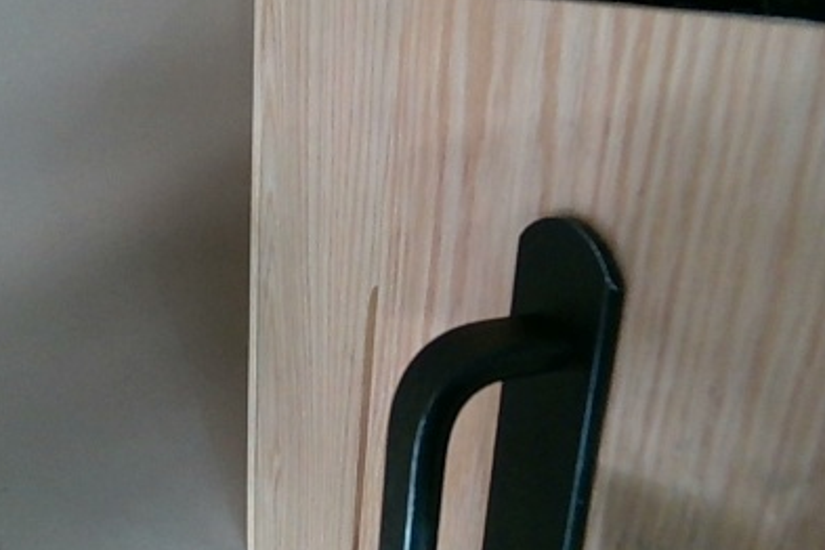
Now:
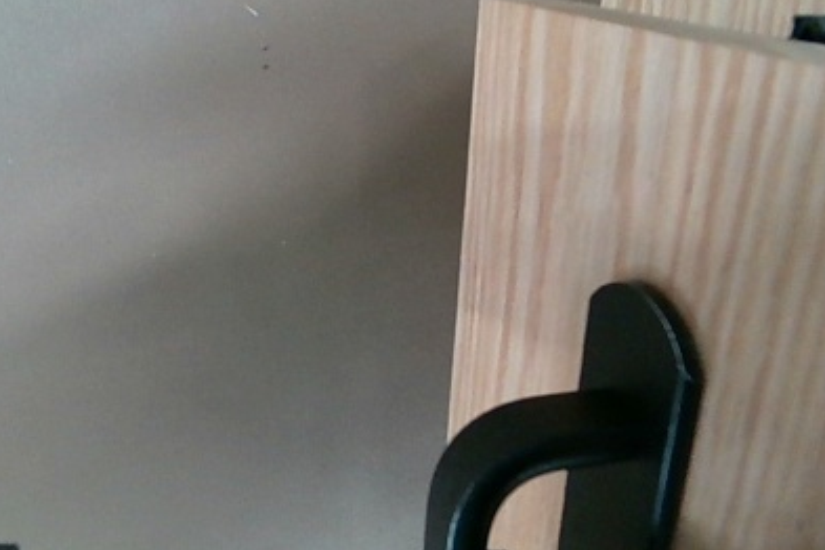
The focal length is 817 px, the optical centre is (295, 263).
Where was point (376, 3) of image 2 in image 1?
[10, 0]
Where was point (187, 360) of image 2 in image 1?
out of view
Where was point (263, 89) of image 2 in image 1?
out of view
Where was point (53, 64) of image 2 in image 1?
out of view
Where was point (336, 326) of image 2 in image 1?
[2, 342]
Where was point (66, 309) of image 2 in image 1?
out of view
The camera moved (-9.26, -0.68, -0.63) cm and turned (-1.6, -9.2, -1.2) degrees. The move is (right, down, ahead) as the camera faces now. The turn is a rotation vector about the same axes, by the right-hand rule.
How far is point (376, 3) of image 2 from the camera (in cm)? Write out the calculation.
In image 1: (10, 0)
Lens distortion: small
Without the rotation = (10, 0) rotated by (1.6, 9.2, 1.2) degrees = (154, -18)
Parallax in x = 154 − 376 = -222 px
Pixels from centre = 154 − 295 = -141 px
Depth = (focal length × move right − pixels from centre × move ahead) / parallax = (817 × (-9.26) − (-141) × (-0.63)) / (-222) = (-7565.42 − 88.83) / (-222) = -7654.25 / (-222) = 34.5 cm
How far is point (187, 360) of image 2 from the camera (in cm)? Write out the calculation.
In image 1: out of view, so can't triangulate
Depth ≈ 38.7 cm
